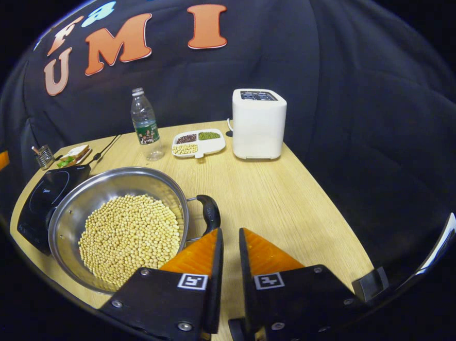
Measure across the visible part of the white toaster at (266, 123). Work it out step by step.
Actual span ≈ 11.1 cm
Opposite edges: (233, 123), (284, 124)
Apparent span = √((284 - 233)² + (124 - 123)²) = 51 px
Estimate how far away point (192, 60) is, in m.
0.552
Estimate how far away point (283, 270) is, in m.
0.072
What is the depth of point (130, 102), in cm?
58.9
